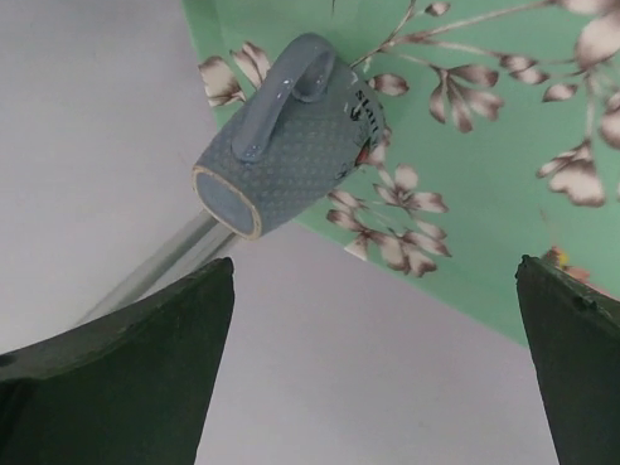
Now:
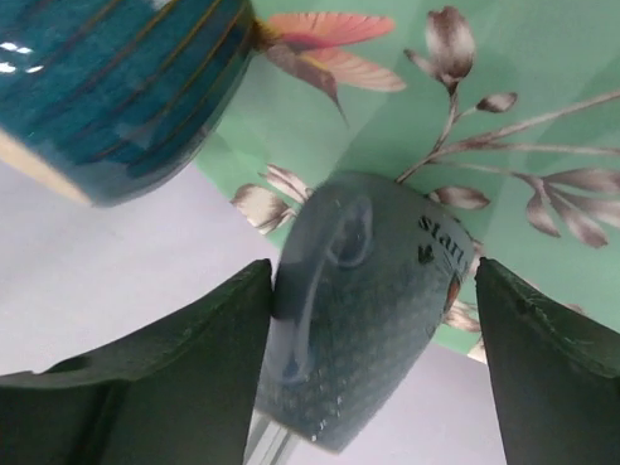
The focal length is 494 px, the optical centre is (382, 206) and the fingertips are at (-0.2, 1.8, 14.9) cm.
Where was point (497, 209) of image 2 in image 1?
[411, 97]
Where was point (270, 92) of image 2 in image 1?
out of view
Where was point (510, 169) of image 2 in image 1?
[430, 61]
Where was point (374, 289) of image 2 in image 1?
[318, 121]
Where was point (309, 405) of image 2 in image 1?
[257, 178]
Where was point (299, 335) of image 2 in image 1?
[263, 128]
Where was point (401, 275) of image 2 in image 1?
[337, 119]
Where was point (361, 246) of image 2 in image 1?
[317, 89]
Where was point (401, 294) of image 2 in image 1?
[334, 131]
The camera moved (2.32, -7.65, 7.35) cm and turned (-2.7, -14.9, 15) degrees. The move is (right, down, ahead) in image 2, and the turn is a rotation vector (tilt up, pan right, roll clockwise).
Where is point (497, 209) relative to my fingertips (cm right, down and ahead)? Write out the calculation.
Match in image 1: (411, 97)
Lens distortion: small
Corrected for the turn = (411, 97) rotated by (2.7, 14.9, -15) degrees = (510, 46)
Parallax in y = 46 - 209 = -163 px
Pixels from centre = 46 - 206 = -160 px
Depth = (focal length * move down - pixels from centre * move ahead) / parallax = (494 * (-7.65) - (-160) * 7.35) / (-163) = (-3779.1 - (-1176)) / (-163) = -2603.1 / (-163) = 16.0 cm
Right of the camera = (x - centre x) * depth / focal length = (497 - 382) * 16.0 / 494 = 3.7 cm
Down from the camera = (y - centre y) * depth / focal length = (209 - 206) * 16.0 / 494 = 0.1 cm
Offset = (right, down, depth) - fingertips = (3.7, 0.1, 16.0) - (-0.2, 1.8, 14.9) = (3.9, -1.7, 1.1) cm
Between the fingers? no
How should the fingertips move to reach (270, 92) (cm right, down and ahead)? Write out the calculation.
Match in image 1: out of view, so can't triangulate
Estimated depth ≈ 16.5 cm
Right of the camera = (x - centre x) * depth / focal length = (270 - 382) * 16.5 / 494 = -3.7 cm
Down from the camera = (y - centre y) * depth / focal length = (92 - 206) * 16.5 / 494 = -3.8 cm
Offset = (right, down, depth) - fingertips = (-3.7, -3.8, 16.5) - (-0.2, 1.8, 14.9) = (-3.5, -5.6, 1.6) cm
Between the fingers? no
